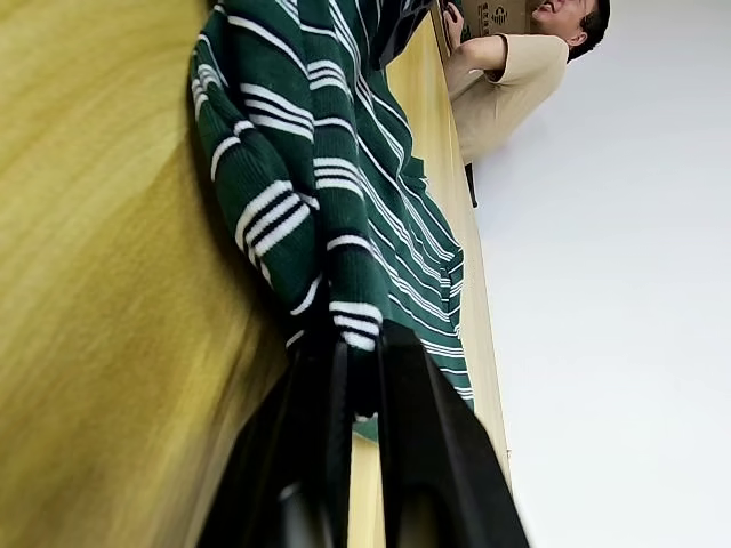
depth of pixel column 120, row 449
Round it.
From the viewpoint of this photo, pixel column 120, row 449 is 8 cm away.

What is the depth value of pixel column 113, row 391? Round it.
The z-distance from the camera to pixel column 113, row 391 is 8 cm.

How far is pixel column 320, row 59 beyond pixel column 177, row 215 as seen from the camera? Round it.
Subtracting the depth of pixel column 177, row 215 from that of pixel column 320, row 59 gives 3 cm.

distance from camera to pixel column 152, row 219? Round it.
The depth of pixel column 152, row 219 is 9 cm.

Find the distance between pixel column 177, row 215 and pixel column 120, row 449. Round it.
In the real scene, pixel column 177, row 215 and pixel column 120, row 449 are separated by 6 cm, point to point.

